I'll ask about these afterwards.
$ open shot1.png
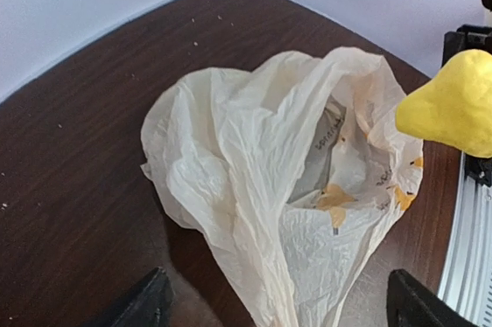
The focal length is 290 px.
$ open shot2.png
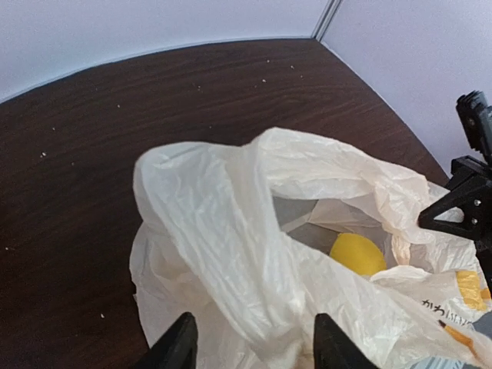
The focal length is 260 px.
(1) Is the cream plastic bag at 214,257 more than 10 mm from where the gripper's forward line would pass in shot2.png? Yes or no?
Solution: yes
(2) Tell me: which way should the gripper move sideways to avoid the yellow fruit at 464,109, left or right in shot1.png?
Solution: left
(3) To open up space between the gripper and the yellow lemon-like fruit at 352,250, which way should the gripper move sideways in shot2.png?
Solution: left
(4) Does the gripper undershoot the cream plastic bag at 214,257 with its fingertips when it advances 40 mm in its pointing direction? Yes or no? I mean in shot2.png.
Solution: no
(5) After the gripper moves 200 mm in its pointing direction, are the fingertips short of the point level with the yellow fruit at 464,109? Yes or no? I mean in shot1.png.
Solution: no
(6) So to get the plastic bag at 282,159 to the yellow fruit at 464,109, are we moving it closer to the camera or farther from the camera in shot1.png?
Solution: closer
